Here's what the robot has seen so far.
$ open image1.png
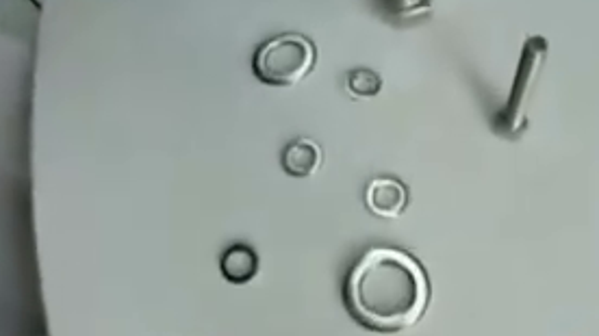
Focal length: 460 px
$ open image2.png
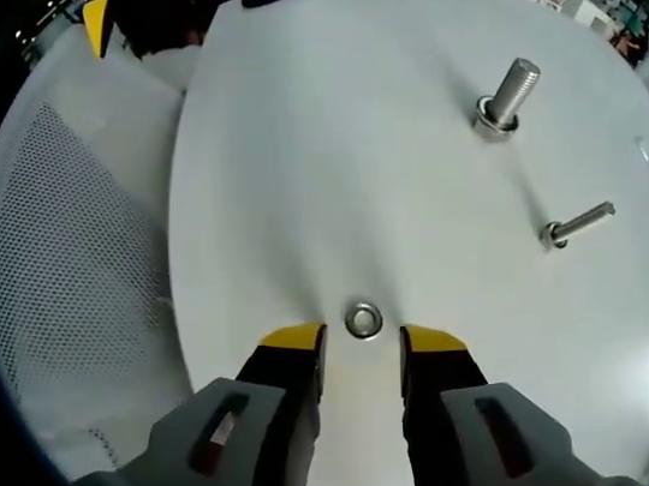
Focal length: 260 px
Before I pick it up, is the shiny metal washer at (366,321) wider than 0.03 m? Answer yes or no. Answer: no
